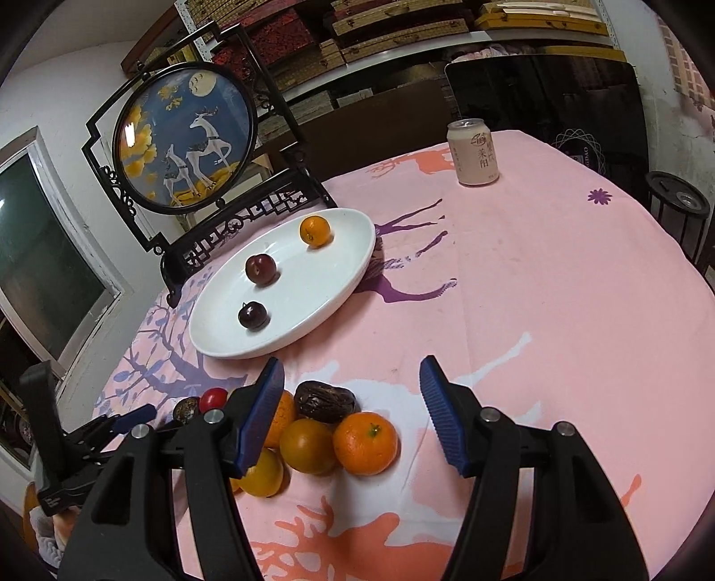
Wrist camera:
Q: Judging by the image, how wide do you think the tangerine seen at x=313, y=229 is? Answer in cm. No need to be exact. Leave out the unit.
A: 4
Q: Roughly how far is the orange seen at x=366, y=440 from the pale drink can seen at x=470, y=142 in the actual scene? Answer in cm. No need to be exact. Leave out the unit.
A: 35
